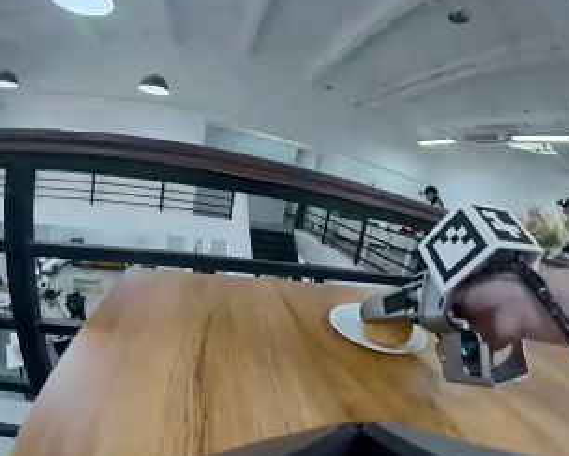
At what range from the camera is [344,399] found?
234mm

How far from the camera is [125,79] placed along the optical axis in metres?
4.985

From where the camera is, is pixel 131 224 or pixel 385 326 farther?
pixel 131 224

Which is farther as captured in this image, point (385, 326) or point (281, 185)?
point (281, 185)

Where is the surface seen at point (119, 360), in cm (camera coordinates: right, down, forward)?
(-16.8, 12.2, 24.8)

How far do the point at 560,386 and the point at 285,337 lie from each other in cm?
43.9

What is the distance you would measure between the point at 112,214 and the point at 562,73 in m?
7.218

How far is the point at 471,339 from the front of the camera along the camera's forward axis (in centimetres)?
19.7

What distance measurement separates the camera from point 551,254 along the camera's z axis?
52.5cm

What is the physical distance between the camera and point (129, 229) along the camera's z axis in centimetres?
499.1

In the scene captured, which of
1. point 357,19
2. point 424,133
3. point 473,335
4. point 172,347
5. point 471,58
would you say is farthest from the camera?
point 424,133

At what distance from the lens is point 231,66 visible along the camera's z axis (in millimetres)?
5280

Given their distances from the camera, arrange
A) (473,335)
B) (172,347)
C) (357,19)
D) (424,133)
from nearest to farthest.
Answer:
(473,335), (172,347), (357,19), (424,133)

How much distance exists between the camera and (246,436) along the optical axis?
0.181 meters

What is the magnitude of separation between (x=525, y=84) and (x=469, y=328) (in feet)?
15.536

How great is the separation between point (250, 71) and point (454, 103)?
3869mm

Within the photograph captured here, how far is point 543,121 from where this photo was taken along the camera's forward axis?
10.958 feet

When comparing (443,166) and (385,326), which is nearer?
(385,326)

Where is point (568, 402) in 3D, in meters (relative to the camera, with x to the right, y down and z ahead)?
(0.385, 0.232, 0.213)

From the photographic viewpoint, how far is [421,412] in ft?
0.713

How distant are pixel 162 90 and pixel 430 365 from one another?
581.7 centimetres

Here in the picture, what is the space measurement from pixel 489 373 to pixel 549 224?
0.600m

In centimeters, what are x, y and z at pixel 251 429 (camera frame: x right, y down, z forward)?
(-3.2, 15.6, 18.9)
